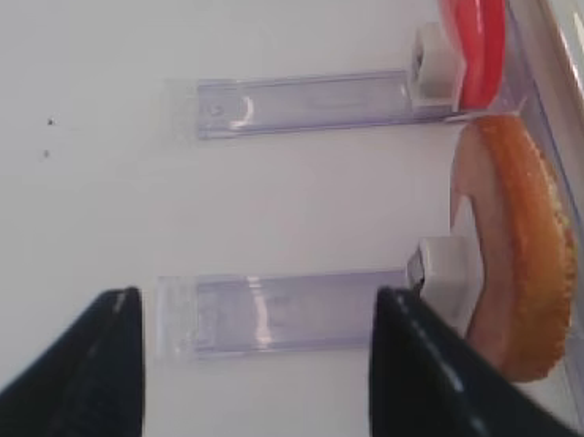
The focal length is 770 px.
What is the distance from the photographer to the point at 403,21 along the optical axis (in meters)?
0.429

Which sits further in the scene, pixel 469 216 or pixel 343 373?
pixel 343 373

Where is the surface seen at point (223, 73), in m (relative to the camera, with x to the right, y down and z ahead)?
(-0.038, -0.080, 0.420)

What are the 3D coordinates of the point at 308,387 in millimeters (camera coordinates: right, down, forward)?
(7, 69, 331)

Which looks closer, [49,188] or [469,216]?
[469,216]

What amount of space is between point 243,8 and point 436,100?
139mm

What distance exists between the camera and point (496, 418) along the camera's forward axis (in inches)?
3.32

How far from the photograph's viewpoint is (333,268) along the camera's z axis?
35.5cm

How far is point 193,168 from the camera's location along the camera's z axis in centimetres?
39.0

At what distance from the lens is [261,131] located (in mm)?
398

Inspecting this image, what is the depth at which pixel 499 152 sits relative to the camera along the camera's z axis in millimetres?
252

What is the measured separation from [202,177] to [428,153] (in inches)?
4.43

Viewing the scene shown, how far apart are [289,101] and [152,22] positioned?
10.6cm

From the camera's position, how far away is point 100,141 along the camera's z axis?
0.403m

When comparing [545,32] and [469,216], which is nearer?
[469,216]

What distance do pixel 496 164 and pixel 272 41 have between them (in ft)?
0.690

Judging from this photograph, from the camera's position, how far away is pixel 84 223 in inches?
14.91

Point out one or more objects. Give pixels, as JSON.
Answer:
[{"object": "clear holder rails", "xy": [297, 101]}]
